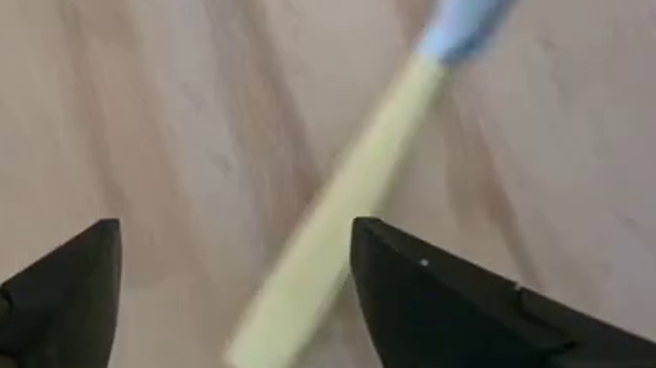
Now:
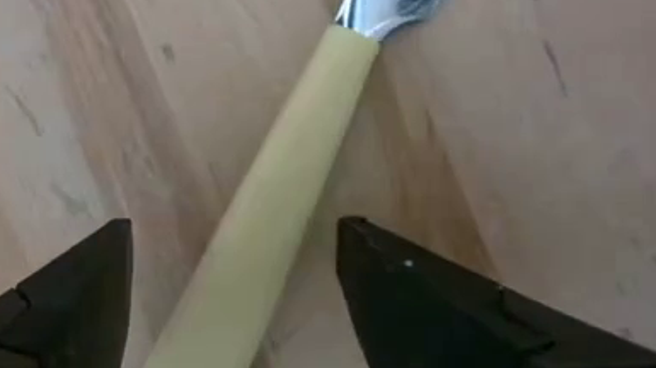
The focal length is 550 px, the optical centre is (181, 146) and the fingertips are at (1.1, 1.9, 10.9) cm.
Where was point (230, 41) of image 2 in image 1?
[345, 64]
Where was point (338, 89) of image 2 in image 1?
[410, 106]
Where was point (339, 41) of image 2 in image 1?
[414, 73]
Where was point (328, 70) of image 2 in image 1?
[403, 93]
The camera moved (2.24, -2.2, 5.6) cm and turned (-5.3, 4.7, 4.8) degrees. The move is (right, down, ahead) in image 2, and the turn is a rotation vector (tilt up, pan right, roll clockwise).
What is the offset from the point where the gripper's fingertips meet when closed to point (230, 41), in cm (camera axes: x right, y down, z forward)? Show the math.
Same point in image 1: (345, 64)
Lens distortion: small
With the camera's turn undone = (345, 64) rotated by (5.3, -4.7, -4.8) degrees = (290, 2)
Parallax in x = 290 − 230 = 60 px
Pixels from centre = 290 − 181 = 109 px
Depth = (focal length × move right − pixels from centre × move ahead) / parallax = (550 × 2.24 − 109 × 5.6) / 60 = (1232 − 610.4) / 60 = 621.6 / 60 = 10.4 cm
Right of the camera = (x − centre x) × depth / focal length = (230 − 181) × 10.4 / 550 = 0.9 cm
Down from the camera = (y − centre y) × depth / focal length = (41 − 146) × 10.4 / 550 = -2.0 cm
From the fingertips = (right, down, depth) − fingertips = (0.9, -2.0, 10.4) − (1.1, 1.9, 10.9) = (-0.2, -3.9, -0.5) cm
If I closed now, would that point be between the fingertips? no
